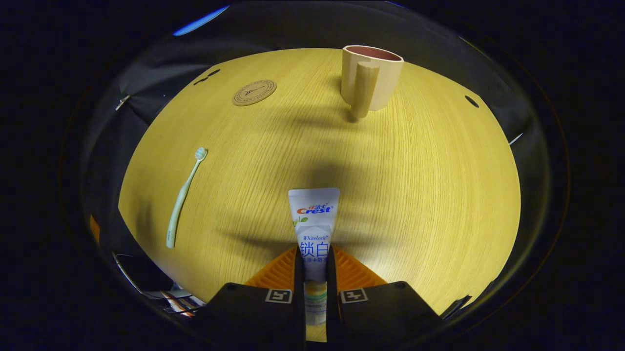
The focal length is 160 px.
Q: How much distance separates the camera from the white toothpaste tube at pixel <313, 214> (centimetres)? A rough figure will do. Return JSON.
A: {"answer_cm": 13}
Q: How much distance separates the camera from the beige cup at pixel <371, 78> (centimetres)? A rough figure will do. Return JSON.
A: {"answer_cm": 11}
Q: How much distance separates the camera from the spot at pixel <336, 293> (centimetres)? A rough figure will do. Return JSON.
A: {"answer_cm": 7}
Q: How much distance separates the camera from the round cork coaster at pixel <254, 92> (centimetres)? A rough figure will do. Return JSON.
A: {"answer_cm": 24}
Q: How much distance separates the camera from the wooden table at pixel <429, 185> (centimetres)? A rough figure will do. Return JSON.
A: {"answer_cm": 15}
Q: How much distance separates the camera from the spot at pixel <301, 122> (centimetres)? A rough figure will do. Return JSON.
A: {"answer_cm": 20}
